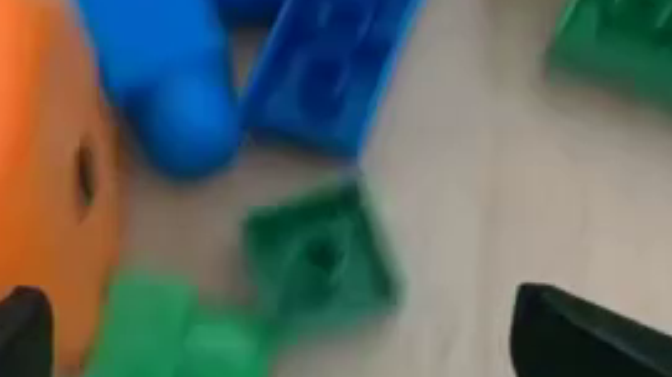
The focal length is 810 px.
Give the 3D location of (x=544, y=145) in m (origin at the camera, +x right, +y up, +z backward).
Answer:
(0.052, 0.011, -0.216)

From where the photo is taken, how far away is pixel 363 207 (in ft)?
0.623

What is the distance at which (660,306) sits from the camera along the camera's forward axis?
204mm

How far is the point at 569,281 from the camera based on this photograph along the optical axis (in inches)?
8.11

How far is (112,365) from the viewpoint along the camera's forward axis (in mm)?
168

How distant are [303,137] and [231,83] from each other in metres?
0.023

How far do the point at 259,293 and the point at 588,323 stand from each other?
120 millimetres

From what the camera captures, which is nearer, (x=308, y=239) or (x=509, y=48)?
(x=308, y=239)

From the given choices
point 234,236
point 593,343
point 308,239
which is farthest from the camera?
point 234,236

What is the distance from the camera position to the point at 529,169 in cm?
21.4

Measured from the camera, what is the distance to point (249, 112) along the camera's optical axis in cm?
20.1

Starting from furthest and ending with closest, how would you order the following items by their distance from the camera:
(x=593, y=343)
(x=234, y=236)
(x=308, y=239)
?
(x=234, y=236) → (x=308, y=239) → (x=593, y=343)

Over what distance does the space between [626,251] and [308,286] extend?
0.259 feet

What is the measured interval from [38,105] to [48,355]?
0.057m

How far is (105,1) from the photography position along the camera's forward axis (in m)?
0.194

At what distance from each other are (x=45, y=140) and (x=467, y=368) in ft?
0.376

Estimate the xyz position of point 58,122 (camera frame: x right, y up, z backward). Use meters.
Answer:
(-0.053, 0.013, -0.147)

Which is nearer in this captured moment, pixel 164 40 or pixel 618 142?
pixel 164 40

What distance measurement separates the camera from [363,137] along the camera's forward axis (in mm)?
200

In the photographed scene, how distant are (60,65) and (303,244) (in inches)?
2.75

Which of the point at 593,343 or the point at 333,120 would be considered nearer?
the point at 593,343

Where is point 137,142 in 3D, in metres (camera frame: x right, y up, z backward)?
(-0.055, 0.013, -0.215)

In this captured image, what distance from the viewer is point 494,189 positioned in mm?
213
